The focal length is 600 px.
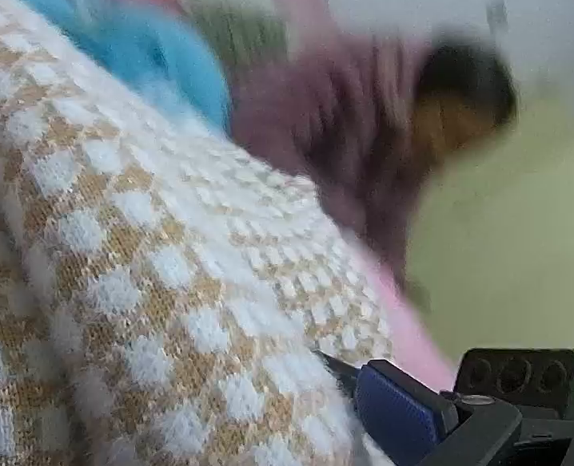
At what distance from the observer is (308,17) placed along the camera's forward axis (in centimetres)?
154.0

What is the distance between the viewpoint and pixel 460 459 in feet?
0.269

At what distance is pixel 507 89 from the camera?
0.952 m

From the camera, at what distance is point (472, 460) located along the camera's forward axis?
0.268 ft

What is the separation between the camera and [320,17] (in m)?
1.554

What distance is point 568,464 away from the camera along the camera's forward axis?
0.257ft

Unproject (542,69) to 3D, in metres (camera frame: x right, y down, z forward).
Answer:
(0.931, -0.571, 1.957)

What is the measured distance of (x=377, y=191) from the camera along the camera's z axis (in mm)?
987

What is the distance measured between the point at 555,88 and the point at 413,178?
1.383 metres

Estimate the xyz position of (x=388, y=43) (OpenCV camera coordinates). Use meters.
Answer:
(0.177, -0.314, 0.961)

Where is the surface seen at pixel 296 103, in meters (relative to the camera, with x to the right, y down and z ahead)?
(0.017, -0.199, 0.912)

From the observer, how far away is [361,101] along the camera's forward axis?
36.83 inches

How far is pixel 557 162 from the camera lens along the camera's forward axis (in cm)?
198.1
